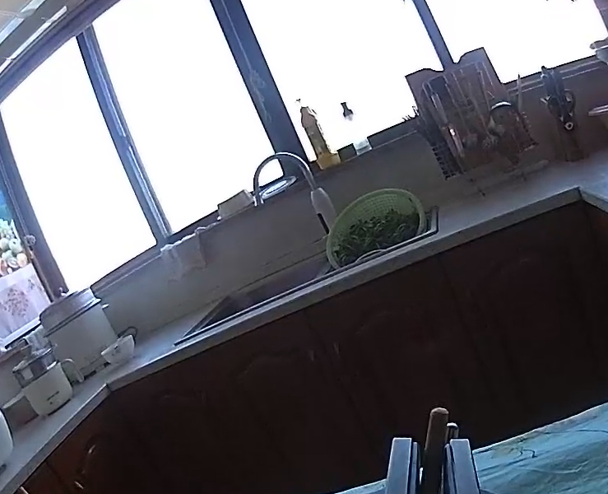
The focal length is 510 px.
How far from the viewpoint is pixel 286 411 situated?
1.21 meters

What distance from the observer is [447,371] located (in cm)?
108.0

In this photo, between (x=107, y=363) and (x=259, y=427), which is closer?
(x=259, y=427)

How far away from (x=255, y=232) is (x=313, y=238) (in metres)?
0.20

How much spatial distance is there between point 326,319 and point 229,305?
1.558ft

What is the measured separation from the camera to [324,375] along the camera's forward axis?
1.16 meters

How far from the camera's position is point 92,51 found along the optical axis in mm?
1850

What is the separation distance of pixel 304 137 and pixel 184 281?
2.114ft

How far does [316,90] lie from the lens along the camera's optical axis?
1684 mm

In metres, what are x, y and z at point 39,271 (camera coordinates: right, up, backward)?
(-1.209, -0.063, -2.074)

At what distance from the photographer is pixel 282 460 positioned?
1.25m

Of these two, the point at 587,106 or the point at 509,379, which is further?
the point at 587,106

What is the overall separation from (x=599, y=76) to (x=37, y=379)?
193.6cm

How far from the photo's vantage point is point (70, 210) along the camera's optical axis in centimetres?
203.4

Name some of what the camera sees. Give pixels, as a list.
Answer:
- wooden chopstick [437, 429]

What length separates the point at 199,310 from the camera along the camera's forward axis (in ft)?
5.59

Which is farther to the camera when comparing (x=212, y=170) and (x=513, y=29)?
(x=212, y=170)

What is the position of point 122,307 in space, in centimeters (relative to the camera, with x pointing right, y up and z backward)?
(-72.1, -21.1, -189.1)
